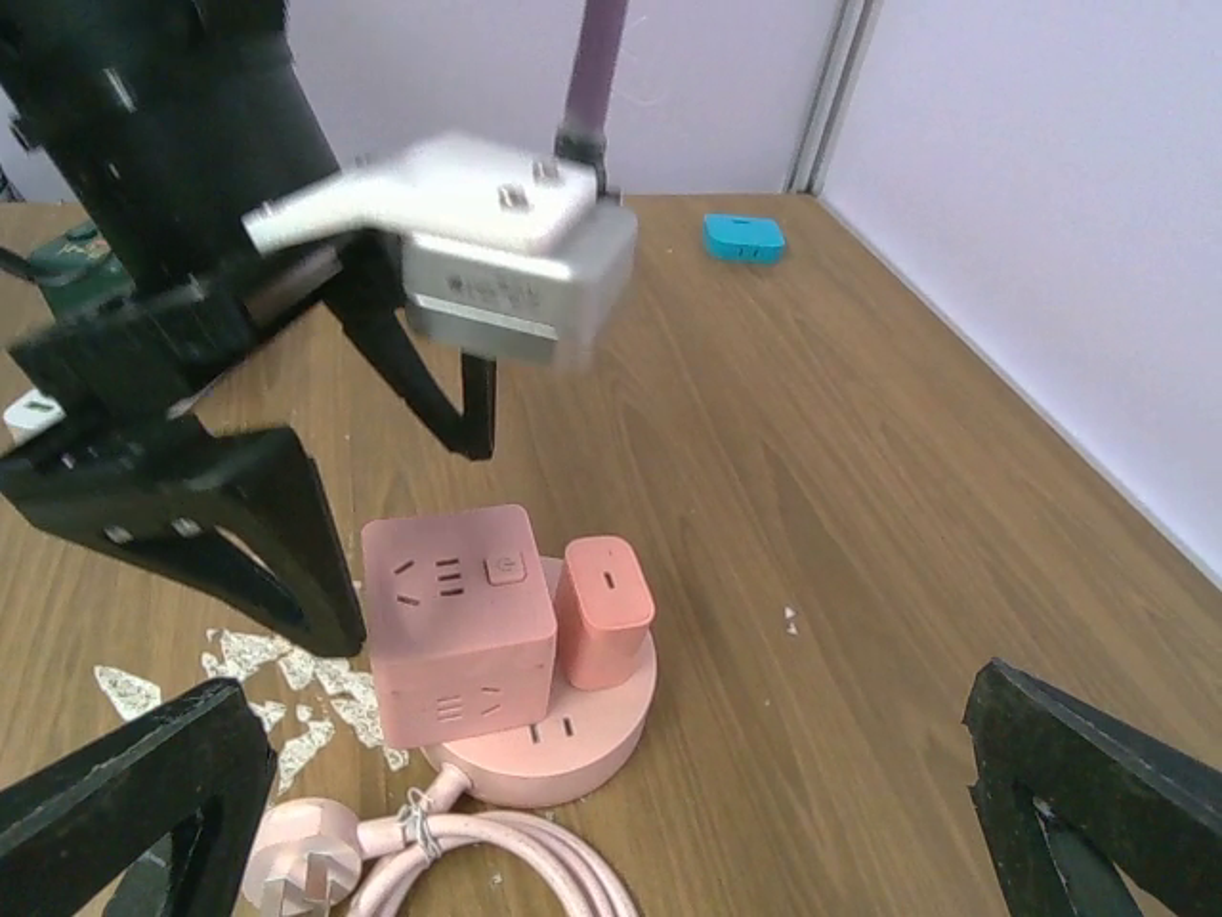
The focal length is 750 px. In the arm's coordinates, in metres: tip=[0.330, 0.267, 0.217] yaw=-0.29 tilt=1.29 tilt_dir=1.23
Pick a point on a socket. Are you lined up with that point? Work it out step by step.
Socket: at (548, 763)
Going straight down, the gripper lands: below the image
Gap right in the image ≈ 0.003 m
Gap up in the image ≈ 0.077 m
Image right, in the arm's axes = (cos(yaw), sin(yaw)) = (cos(-0.29), sin(-0.29)) = (0.958, -0.286)
Image up, in the arm's axes = (-sin(yaw), cos(yaw)) = (0.286, 0.958)
Move = gap right × image right + gap up × image up = 0.003 × (0.958, -0.286) + 0.077 × (0.286, 0.958) = (0.025, 0.073) m
New position = tip + move = (0.330, 0.267) + (0.025, 0.073) = (0.355, 0.340) m
Length of the move = √(0.025² + 0.073²) = 0.077 m
Lined up (within 0.02 m)? 0.077 ≥ 0.02, so no
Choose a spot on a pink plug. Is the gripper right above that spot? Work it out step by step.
Pink plug: at (604, 602)
Going straight down, the gripper lands: below the image
Gap right in the image ≈ 0.017 m
Gap up in the image ≈ 0.118 m
Image right, in the arm's axes = (cos(yaw), sin(yaw)) = (cos(-0.29), sin(-0.29)) = (0.958, -0.286)
Image up, in the arm's axes = (-sin(yaw), cos(yaw)) = (0.286, 0.958)
Move = gap right × image right + gap up × image up = 0.017 × (0.958, -0.286) + 0.118 × (0.286, 0.958) = (0.050, 0.108) m
New position = tip + move = (0.330, 0.267) + (0.050, 0.108) = (0.380, 0.375) m
Length of the move = √(0.050² + 0.108²) = 0.119 m
Lined up (within 0.02 m)? 0.119 ≥ 0.02, so no
